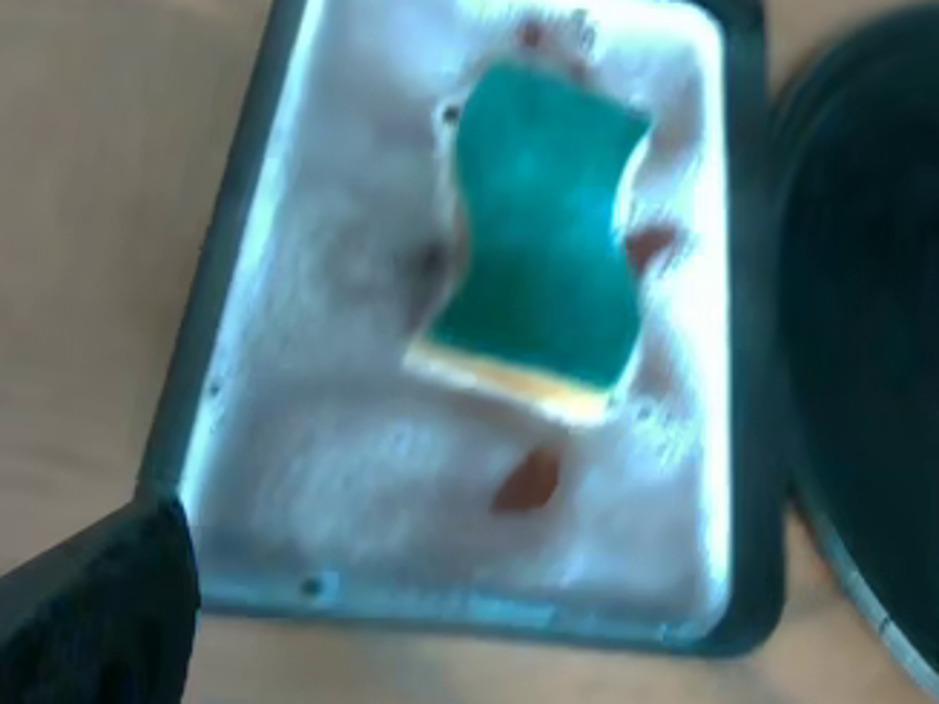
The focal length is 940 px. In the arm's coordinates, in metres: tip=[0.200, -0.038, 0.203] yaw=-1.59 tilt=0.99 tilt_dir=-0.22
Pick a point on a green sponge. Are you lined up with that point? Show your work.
Green sponge: pixel (532, 331)
Spot straight below the gripper: (361, 663)
Gap right in the image: about 0.040 m
Gap up in the image: about 0.097 m
Image right, in the arm's axes = (cos(yaw), sin(yaw)) = (cos(-1.59), sin(-1.59)) = (-0.019, -1.000)
Image up, in the arm's axes = (-sin(yaw), cos(yaw)) = (1.000, -0.019)
Move = gap right * image right + gap up * image up = 0.040 * (-0.019, -1.000) + 0.097 * (1.000, -0.019) = (0.096, -0.042) m
Goal = tip + move = (0.200, -0.038) + (0.096, -0.042) = (0.296, -0.080) m
Distance to move = sqrt(0.096^2 + (-0.042)^2) = 0.105 m
Lined up (within 0.02 m)? 0.105 >= 0.02, so no
